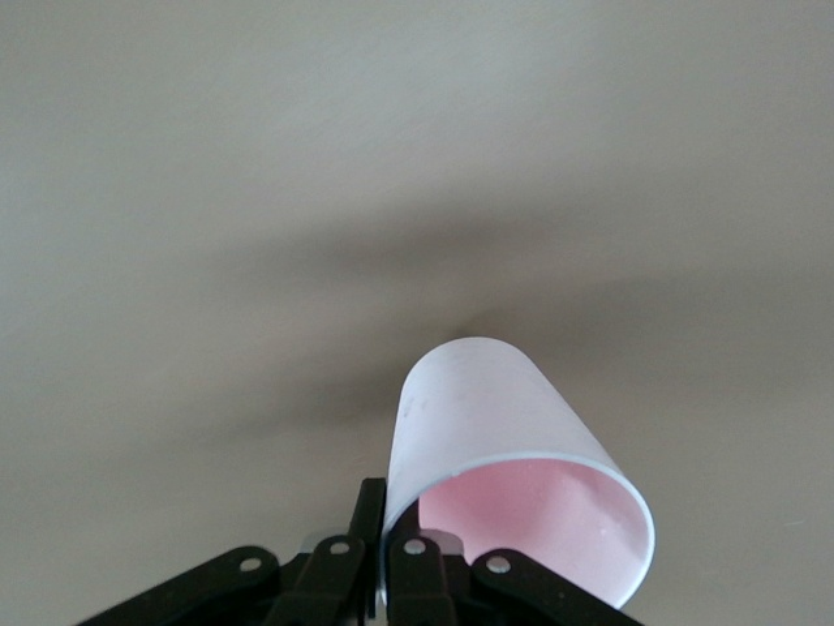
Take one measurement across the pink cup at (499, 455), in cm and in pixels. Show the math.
Actual size ≈ 7.6 cm
Edges: (397, 424), (643, 500)
Apparent size = √((643 - 397)² + (500 - 424)²) = 257 px
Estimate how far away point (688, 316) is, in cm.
25.9
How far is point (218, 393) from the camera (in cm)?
27.4
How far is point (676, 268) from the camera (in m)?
0.251
